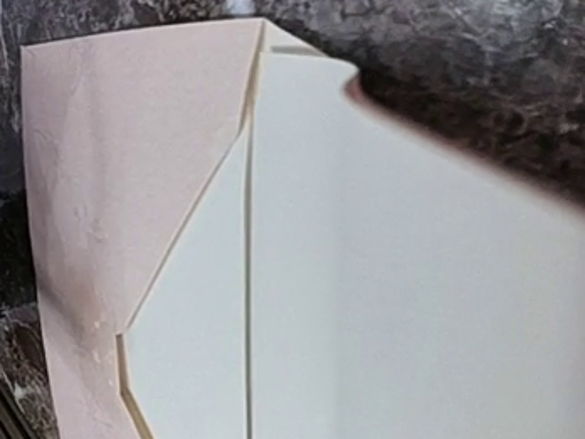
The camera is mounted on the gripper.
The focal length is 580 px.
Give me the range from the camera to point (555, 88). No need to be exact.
Looking through the camera, point (555, 88) is about 60 millimetres away.
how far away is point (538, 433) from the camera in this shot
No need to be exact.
In this image, the depth of point (538, 433) is roughly 64 millimetres.
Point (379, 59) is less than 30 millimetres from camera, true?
No
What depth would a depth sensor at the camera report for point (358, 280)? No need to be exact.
From the viewpoint of this photo, point (358, 280) is 82 millimetres away.
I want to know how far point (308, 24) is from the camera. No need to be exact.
Point (308, 24) appears at a camera distance of 83 millimetres.
